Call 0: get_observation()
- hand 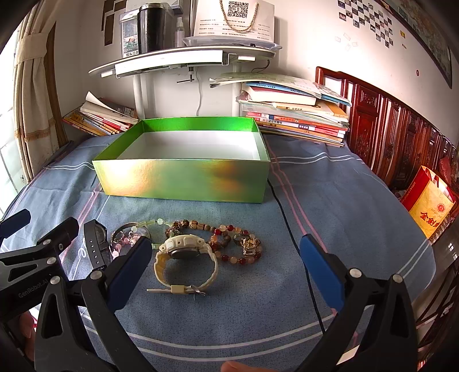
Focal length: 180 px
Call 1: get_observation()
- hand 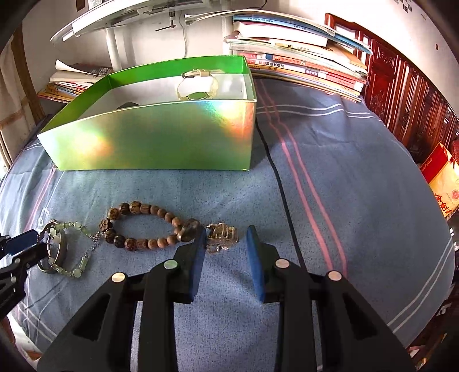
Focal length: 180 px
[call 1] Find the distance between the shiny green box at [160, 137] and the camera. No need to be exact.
It's 14 centimetres away.
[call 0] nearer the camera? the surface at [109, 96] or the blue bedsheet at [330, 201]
The blue bedsheet at [330, 201] is closer to the camera.
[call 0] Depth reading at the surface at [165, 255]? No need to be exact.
Depth: 17 centimetres.
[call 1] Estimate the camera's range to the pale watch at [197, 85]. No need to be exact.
The camera is 24 centimetres from the pale watch at [197, 85].
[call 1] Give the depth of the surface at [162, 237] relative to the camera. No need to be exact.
About 13 centimetres from the camera.
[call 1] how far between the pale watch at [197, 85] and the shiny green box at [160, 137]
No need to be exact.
I'd say 15 centimetres.
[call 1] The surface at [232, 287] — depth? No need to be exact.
Estimated at 11 centimetres.
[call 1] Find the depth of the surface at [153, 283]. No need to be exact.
6 centimetres or so.
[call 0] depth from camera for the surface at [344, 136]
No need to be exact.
I'd estimate 43 centimetres.
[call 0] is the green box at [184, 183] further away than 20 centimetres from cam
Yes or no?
yes
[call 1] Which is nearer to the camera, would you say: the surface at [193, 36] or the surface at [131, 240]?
That would be the surface at [131, 240].
